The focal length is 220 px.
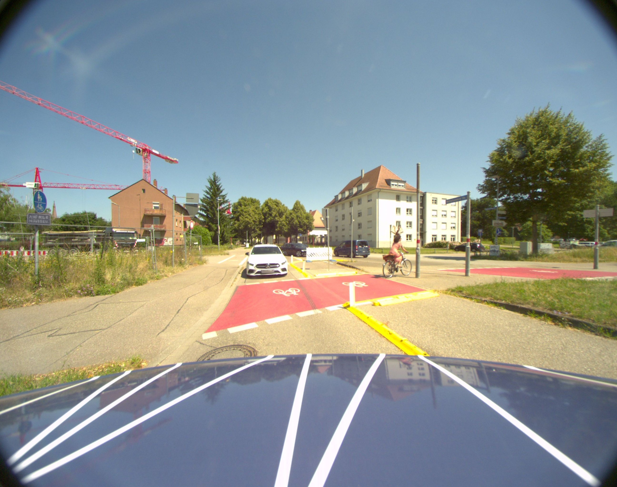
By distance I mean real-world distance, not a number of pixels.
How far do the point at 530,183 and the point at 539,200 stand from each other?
278cm

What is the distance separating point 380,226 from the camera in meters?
42.8

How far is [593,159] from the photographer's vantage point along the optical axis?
49.2 ft

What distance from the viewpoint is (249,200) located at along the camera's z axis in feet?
258

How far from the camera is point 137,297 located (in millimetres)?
6340

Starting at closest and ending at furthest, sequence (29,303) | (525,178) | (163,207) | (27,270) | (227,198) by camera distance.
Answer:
(29,303), (27,270), (525,178), (163,207), (227,198)

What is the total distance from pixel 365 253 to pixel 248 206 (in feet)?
204

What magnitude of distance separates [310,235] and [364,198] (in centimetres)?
3470

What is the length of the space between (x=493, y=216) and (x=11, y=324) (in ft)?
95.8

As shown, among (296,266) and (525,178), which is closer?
(296,266)

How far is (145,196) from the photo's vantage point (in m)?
39.4

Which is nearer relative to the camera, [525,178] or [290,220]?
[525,178]

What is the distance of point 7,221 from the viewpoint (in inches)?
1592

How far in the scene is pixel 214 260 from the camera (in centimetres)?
2024

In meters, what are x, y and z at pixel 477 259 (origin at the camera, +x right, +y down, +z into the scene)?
(14.83, 1.20, 19.18)

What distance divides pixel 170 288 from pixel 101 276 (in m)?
1.83

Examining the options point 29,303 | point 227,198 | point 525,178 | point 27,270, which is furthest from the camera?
point 227,198

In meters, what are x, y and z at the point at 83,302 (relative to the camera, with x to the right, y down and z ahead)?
(-5.94, 1.49, 5.69)

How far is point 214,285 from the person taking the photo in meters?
8.08

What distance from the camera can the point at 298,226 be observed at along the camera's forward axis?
162 feet

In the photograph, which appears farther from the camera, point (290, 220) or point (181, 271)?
point (290, 220)

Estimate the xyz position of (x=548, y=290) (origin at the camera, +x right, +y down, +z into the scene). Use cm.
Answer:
(685, 128, 620)

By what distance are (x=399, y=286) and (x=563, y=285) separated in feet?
16.9
